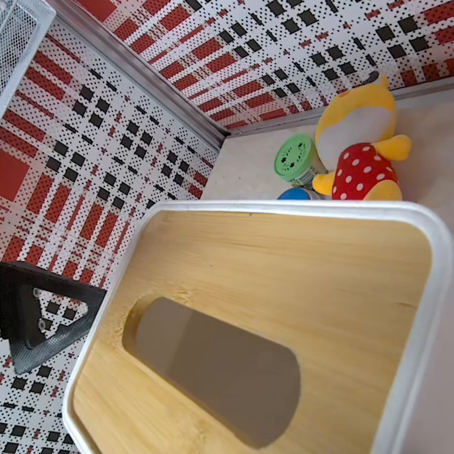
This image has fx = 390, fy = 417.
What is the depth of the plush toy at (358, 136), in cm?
49.7
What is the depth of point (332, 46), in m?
0.566
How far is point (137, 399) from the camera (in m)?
0.169
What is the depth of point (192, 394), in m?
0.152
